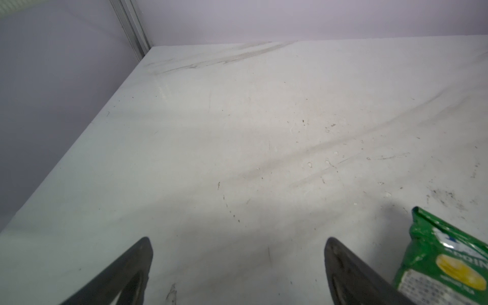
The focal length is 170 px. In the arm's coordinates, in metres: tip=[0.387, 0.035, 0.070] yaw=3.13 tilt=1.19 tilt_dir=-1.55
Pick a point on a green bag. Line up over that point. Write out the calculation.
Green bag: at (441, 275)
Spot straight below the gripper: (243, 267)
Error right in the image ≈ 0.114 m
Error up in the image ≈ -0.012 m
Image right, in the arm's axes = (cos(yaw), sin(yaw)) = (cos(3.13), sin(3.13)) = (-1.000, 0.012)
Image up, in the arm's axes = (-sin(yaw), cos(yaw)) = (-0.012, -1.000)
Move = error right × image right + error up × image up = 0.114 × (-1.000, 0.012) + (-0.012) × (-0.012, -1.000) = (-0.114, 0.013) m
New position = tip + move = (0.387, 0.035) + (-0.114, 0.013) = (0.273, 0.048) m
Length of the move = √((-0.114)² + 0.013²) = 0.115 m
Lined up to begin with (within 0.02 m)? 0.115 ≥ 0.02, so no
